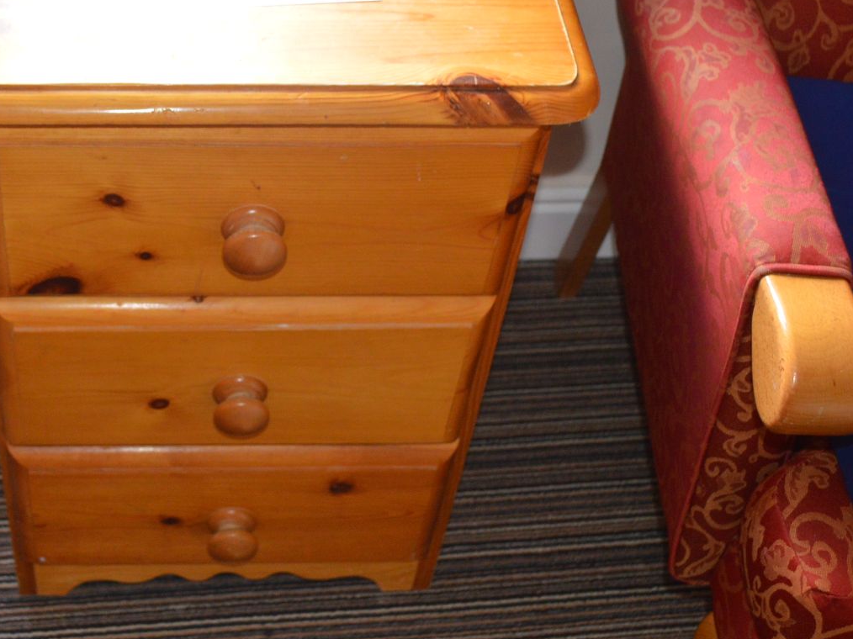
Input: Please report the distance between the lens and the pine bedside table. Spell it out.
Output: Four feet.
